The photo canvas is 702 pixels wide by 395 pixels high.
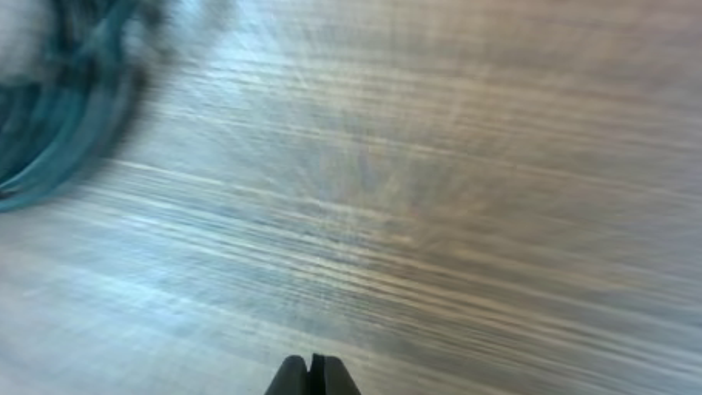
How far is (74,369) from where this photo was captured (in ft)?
0.46

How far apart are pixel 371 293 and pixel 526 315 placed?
0.104 feet

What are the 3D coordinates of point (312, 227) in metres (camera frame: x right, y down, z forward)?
(-0.009, 0.007, 0.109)

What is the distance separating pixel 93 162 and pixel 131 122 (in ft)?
0.05

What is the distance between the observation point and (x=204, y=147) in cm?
10.9

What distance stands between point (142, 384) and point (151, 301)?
0.091 ft

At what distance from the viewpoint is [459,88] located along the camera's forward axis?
0.09 metres

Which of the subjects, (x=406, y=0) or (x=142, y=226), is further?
(x=142, y=226)

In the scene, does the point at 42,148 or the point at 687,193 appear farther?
the point at 42,148

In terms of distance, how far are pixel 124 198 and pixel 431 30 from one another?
81mm

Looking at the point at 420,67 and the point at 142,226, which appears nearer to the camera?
the point at 420,67

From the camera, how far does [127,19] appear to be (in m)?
0.10

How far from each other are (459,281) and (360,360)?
30 millimetres

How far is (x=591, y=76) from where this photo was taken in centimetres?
8.8

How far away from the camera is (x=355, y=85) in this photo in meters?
0.10

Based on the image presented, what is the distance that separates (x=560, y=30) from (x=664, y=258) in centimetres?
4.5

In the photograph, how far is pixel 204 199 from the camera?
0.372 feet

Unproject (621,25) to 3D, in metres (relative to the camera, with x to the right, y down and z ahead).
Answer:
(0.044, -0.028, 0.085)

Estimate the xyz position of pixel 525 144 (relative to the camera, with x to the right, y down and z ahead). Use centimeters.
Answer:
(3.1, -1.0, 9.3)

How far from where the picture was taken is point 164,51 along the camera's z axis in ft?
0.35

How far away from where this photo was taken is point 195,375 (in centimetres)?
12.9
